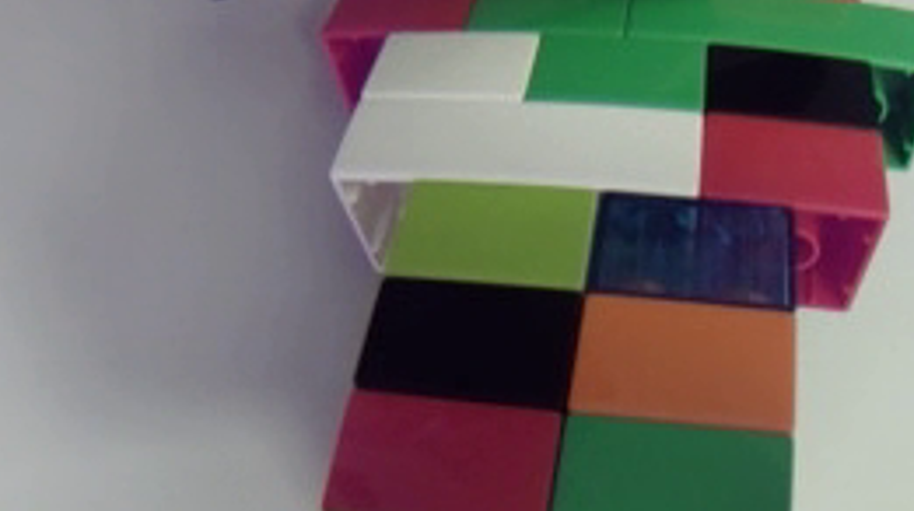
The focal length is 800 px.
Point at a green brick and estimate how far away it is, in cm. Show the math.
Position in the image: (667, 488)
Endpoints: (557, 480), (790, 504)
Span in pixels = √((790 - 557)² + (504 - 480)²) = 234 px
Actual span ≈ 3.1 cm
Distance from the camera = focal length · actual span / span in pixels = 800 · 3.1 / 234 = 10.6 cm
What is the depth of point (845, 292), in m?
0.15
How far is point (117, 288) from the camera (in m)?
0.17
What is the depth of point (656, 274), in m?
0.12
